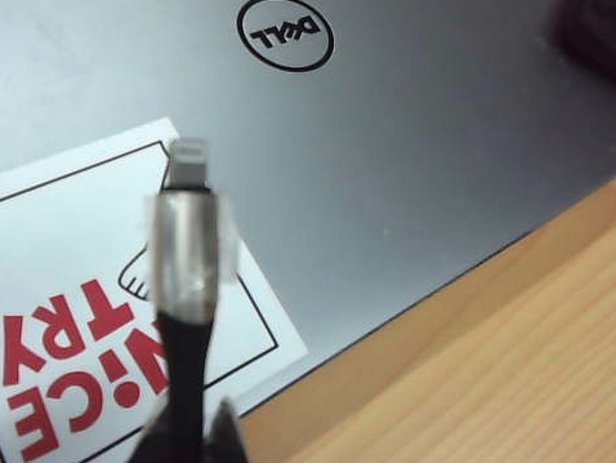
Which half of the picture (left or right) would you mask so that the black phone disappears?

right

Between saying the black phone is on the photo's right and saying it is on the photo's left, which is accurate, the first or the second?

the first

